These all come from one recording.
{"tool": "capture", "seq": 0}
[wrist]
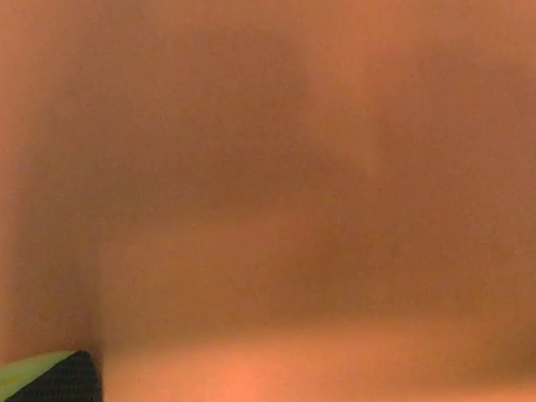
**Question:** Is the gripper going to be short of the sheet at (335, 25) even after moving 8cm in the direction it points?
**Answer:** No

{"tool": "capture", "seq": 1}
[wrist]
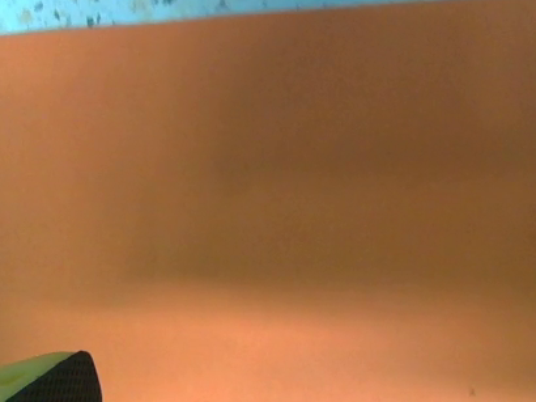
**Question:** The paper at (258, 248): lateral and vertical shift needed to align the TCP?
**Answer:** Left 1.9cm, up 0.8cm

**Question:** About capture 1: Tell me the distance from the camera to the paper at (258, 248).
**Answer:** Approx. 11.6cm

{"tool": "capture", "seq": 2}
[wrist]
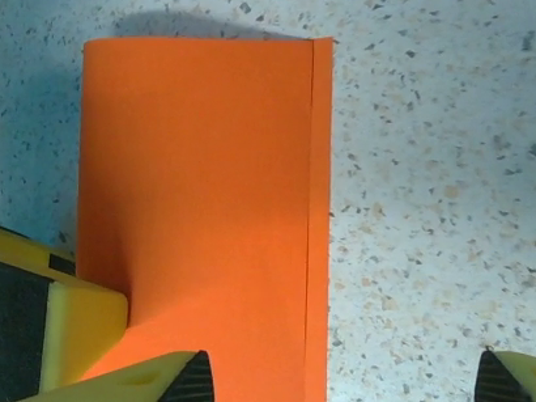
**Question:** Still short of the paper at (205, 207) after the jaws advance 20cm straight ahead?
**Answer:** No

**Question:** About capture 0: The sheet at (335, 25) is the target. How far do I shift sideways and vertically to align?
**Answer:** Left 0.2cm, up 5.7cm

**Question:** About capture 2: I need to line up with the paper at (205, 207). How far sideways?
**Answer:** Left 4.6cm

